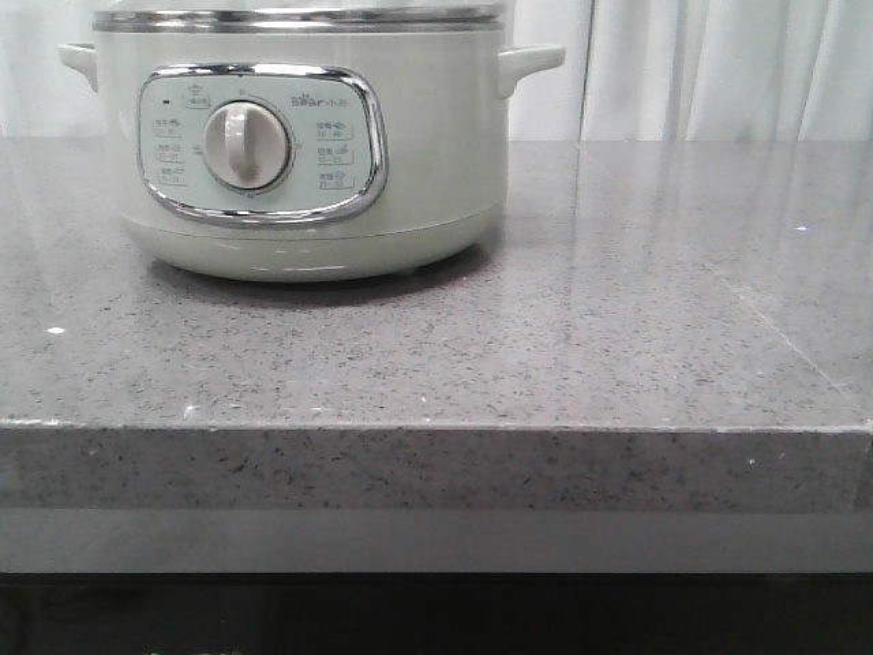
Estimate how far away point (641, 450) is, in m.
0.25
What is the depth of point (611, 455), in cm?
25.5
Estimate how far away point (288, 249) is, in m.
0.33
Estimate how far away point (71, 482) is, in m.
0.26
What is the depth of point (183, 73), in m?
0.31
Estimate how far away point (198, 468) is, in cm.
25.9
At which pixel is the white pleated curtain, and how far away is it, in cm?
(630, 70), 81.1 cm
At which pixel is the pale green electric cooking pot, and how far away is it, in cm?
(239, 156), 29.6 cm
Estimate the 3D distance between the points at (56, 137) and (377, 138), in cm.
70.2
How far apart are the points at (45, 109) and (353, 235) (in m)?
0.70
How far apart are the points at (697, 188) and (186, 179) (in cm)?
70.2
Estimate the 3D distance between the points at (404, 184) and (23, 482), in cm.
21.0
